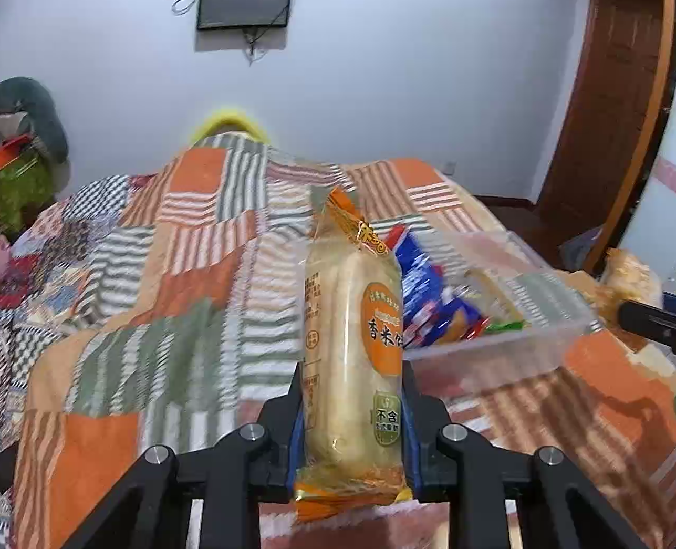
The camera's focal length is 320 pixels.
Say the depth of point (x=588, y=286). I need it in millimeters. Around 387 mm
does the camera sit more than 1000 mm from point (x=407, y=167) No
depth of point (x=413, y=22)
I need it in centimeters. Around 122.0 cm
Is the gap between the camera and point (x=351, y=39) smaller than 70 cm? No
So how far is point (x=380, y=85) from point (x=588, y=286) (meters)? Around 1.432 m
